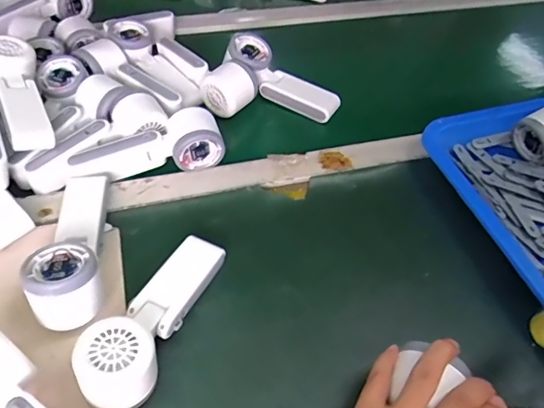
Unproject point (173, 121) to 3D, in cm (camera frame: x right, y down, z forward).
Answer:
(-11.4, -9.4, 53.2)

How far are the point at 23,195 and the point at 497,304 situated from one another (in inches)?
19.34

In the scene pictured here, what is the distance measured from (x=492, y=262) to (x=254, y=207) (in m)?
0.24

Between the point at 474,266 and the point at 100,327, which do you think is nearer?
the point at 100,327

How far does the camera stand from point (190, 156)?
0.52 metres

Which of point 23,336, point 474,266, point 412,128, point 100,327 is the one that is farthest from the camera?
point 412,128

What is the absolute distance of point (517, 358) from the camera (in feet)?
1.34

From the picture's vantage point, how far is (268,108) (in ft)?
2.07

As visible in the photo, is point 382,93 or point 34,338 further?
point 382,93

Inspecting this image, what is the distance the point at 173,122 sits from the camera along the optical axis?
0.53 metres

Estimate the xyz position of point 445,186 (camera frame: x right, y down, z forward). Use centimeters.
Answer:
(18.5, -1.9, 49.6)

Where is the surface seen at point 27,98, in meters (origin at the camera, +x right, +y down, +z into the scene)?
(-0.268, -0.116, 0.508)

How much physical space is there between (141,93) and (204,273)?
251 millimetres

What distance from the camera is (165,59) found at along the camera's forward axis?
2.102 feet

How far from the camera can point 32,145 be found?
19.09 inches

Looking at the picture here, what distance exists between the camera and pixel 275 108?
62.7 centimetres

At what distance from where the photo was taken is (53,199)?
0.49 meters

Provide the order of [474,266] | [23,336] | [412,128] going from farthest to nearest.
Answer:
1. [412,128]
2. [474,266]
3. [23,336]

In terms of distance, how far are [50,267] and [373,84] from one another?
81.2cm

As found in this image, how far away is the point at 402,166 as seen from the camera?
54.7cm

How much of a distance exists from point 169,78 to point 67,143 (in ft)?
0.60

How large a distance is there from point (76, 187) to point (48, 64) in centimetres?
19.4

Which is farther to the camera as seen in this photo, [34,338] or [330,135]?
[330,135]
